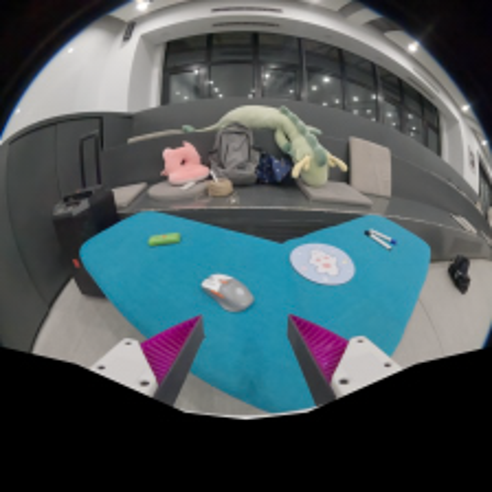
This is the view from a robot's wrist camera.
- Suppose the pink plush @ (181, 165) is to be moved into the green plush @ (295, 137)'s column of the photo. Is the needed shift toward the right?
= yes
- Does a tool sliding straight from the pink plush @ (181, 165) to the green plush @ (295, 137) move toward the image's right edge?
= yes
